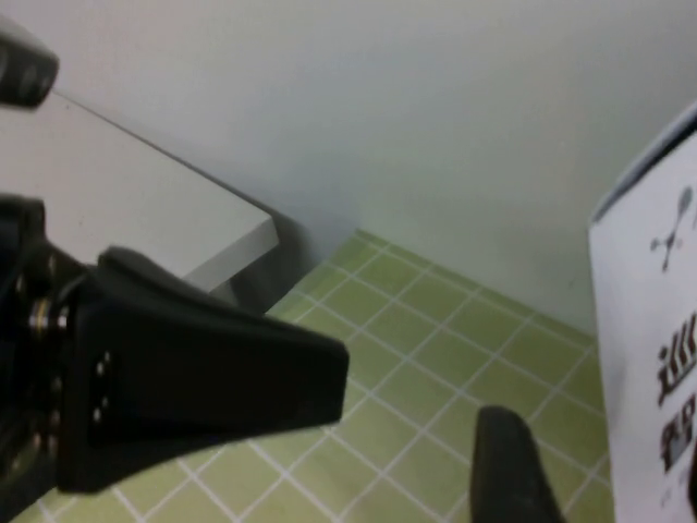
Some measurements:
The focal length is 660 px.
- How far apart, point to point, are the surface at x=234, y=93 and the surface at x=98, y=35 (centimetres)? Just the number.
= 21.4
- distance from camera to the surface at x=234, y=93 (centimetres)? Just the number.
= 58.5
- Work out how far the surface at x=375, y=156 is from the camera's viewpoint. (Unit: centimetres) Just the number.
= 50.6
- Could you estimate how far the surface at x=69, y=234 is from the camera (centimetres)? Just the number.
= 64.4
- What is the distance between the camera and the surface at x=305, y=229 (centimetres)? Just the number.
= 65.2
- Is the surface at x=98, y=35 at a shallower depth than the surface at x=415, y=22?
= No.
